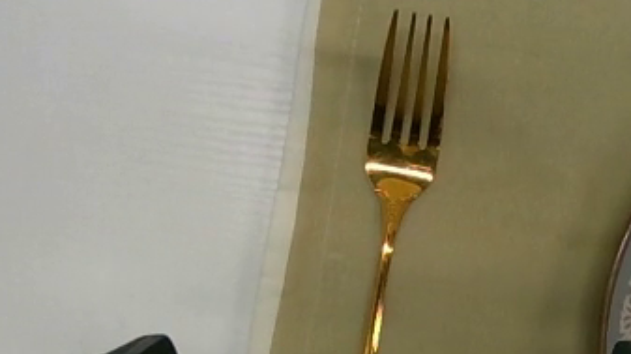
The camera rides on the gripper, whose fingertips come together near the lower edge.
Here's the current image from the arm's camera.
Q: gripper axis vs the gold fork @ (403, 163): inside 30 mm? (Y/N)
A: N
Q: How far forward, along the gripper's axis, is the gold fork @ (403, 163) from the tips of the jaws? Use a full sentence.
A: The approach depth from the fingertips to the gold fork @ (403, 163) is about 11.7 cm.
